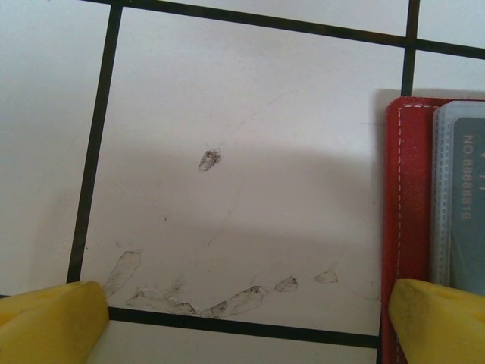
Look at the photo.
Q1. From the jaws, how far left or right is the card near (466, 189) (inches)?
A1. Right: 2.6 inches

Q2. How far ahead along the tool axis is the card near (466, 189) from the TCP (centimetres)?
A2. 1.0 centimetres

